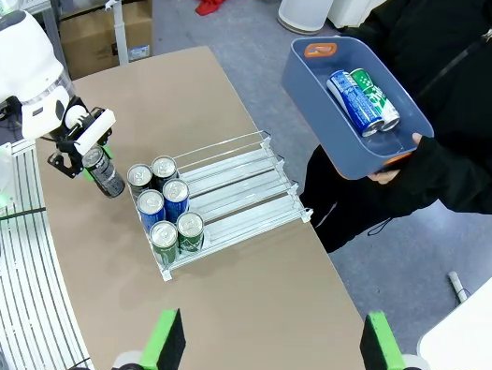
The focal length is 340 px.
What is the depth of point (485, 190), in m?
0.587
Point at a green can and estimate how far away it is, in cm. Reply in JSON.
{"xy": [162, 233], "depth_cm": 59.8}
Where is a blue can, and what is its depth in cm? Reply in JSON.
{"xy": [150, 202], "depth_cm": 61.5}
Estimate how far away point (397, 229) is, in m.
1.978
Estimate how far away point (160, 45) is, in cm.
207.5
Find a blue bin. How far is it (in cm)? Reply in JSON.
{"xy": [357, 156], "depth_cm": 54.2}
